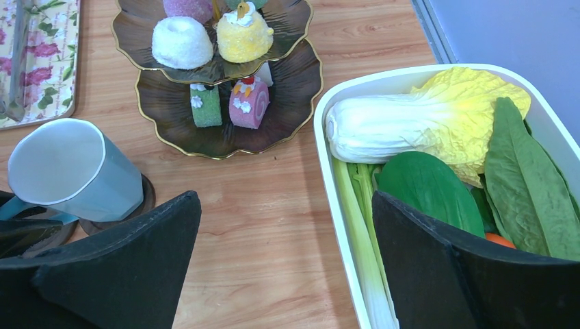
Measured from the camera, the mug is 29 centimetres away.
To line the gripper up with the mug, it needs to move 21 centimetres to the left.
